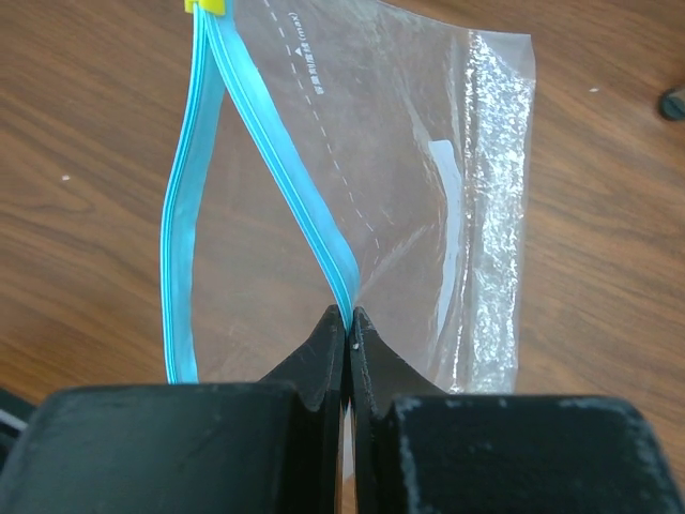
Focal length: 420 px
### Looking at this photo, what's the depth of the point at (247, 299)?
13in

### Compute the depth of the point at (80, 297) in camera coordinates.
14in

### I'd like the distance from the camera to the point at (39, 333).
14in

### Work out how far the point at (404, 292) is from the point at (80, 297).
11in

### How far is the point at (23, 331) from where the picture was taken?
14in

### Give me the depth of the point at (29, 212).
14in

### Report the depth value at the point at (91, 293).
14in

